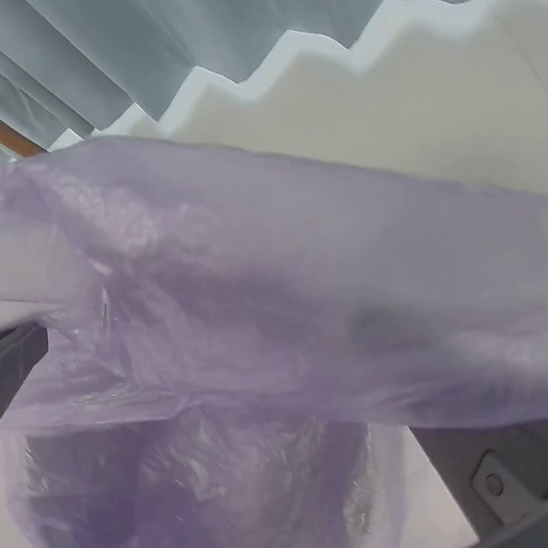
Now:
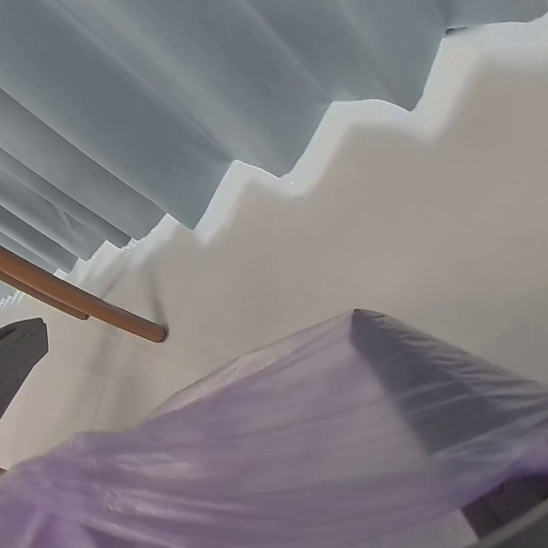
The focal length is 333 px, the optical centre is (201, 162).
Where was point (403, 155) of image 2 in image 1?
[336, 80]
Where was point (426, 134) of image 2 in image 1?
[358, 71]
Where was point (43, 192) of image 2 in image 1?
[17, 80]
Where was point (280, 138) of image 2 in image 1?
[242, 52]
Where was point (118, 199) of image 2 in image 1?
[88, 91]
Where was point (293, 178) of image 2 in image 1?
[247, 87]
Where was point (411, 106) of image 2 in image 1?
[349, 45]
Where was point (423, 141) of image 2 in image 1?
[354, 76]
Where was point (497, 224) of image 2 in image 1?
[394, 134]
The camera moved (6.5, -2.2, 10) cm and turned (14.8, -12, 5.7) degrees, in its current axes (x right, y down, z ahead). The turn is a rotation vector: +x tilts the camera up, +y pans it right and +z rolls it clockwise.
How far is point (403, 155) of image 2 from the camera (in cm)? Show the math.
Same point in image 1: (336, 80)
Lens distortion: too large to triangulate
Depth ≈ 33.3 cm
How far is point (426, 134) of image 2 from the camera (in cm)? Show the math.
Same point in image 1: (358, 71)
Lens distortion: too large to triangulate
Depth ≈ 32.1 cm
